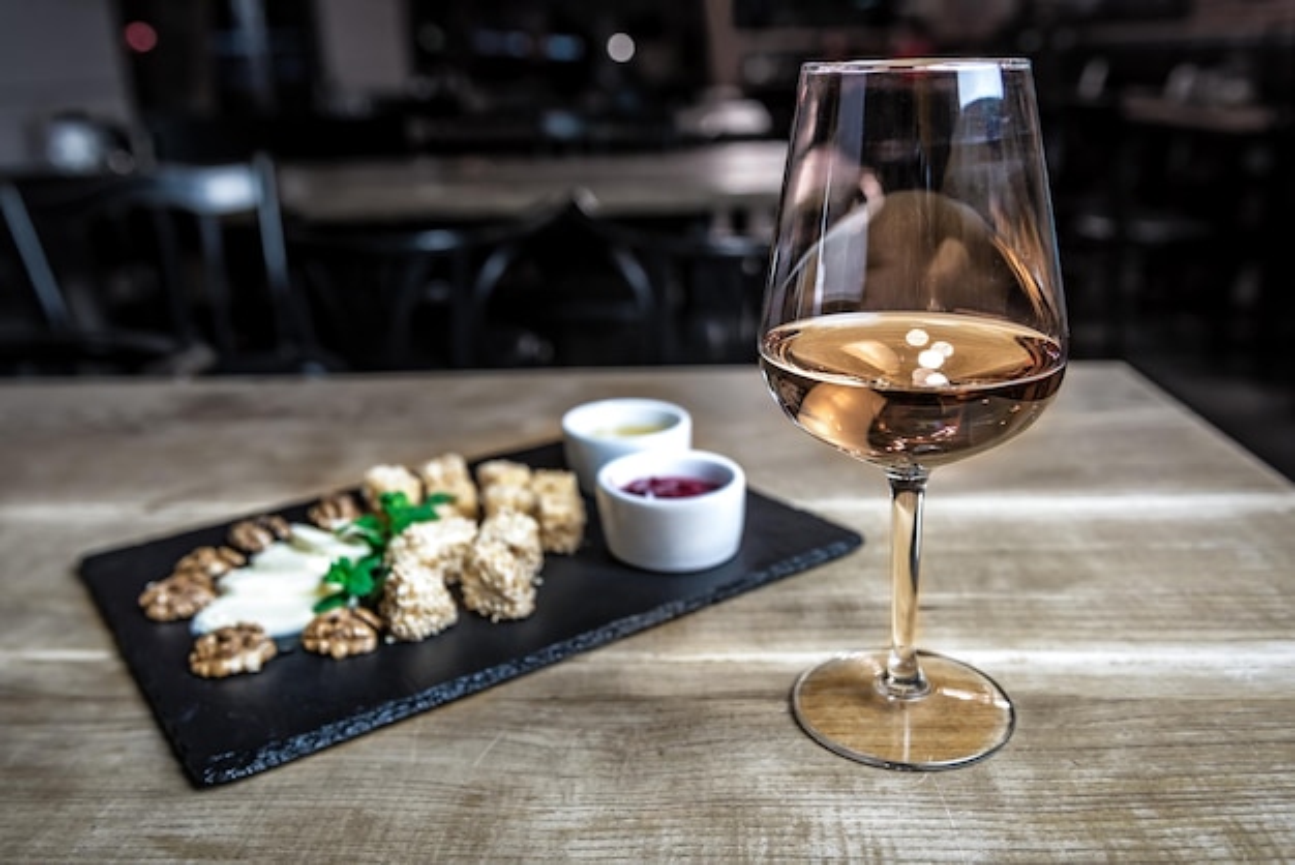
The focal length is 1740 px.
[INFO] the wine glass z distance from camera (m): 0.590
[INFO] depth at the walnut half near (230, 650) (m): 0.635
[INFO] depth of the spot at (406, 714) (m): 0.609
[INFO] distance from camera to the small dipping bowl near (673, 516) (m): 0.690
[INFO] the wine glass near (915, 344)–the walnut half near (230, 650) distance (m): 0.270
[INFO] depth reading for the herb garnish (m): 0.687
[INFO] the slate serving board near (427, 667) z distance from camera (m): 0.628
[INFO] camera-nearest of the spot at (712, 580) and the spot at (1041, 717): spot at (1041, 717)
